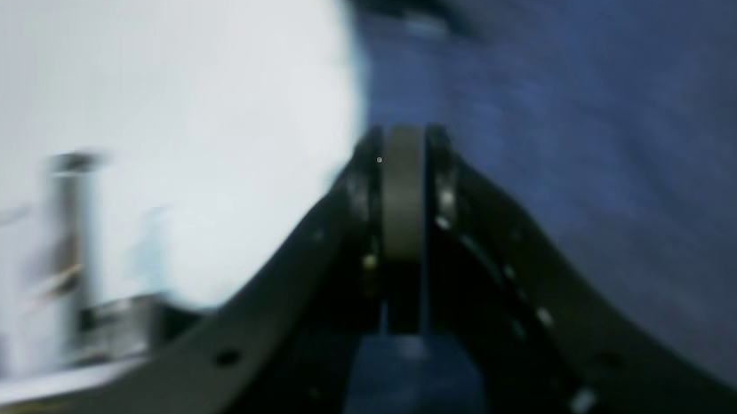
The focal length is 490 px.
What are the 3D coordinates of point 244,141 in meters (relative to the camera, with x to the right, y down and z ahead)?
(-0.052, -0.028, 0.218)

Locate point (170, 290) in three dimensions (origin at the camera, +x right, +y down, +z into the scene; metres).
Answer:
(-0.080, 0.034, 0.217)

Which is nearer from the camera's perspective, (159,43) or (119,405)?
(119,405)

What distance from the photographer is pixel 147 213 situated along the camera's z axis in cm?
22.4

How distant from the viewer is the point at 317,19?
21.9 centimetres

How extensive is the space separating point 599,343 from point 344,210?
0.159 feet

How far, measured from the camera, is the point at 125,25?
242mm

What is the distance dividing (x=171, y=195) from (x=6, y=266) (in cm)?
8.0

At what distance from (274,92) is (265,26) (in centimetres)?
3.2

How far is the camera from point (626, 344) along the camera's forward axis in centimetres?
5.6

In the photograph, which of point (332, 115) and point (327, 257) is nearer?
point (327, 257)

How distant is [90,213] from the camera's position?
231 mm

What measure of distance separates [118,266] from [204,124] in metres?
0.069

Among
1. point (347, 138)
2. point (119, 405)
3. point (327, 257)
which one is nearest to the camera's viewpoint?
point (119, 405)

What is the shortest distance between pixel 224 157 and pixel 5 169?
0.105 metres

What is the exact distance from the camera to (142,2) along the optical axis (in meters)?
0.242

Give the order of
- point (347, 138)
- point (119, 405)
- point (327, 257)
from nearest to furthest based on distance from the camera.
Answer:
point (119, 405)
point (327, 257)
point (347, 138)

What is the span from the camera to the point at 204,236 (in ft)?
0.708

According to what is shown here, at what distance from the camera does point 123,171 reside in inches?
9.07

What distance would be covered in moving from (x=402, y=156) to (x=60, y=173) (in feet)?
0.658

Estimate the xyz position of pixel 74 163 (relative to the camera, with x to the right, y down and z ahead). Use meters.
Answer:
(-0.128, -0.020, 0.237)

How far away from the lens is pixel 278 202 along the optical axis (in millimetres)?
210

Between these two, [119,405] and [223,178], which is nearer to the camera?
[119,405]
